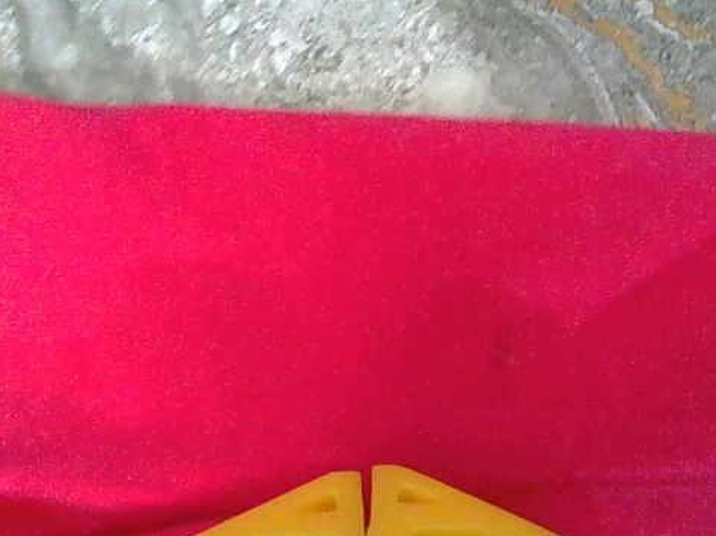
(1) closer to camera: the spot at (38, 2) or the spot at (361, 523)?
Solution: I'd say the spot at (361, 523).
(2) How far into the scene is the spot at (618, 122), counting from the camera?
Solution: The camera is 11.3cm from the spot at (618, 122).
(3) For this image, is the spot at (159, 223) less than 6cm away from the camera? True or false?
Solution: false
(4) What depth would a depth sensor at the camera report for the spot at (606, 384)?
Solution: That's 10.3cm.
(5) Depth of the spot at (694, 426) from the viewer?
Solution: About 10.2cm from the camera.
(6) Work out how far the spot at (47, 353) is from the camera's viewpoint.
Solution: It's roughly 11.3cm from the lens.
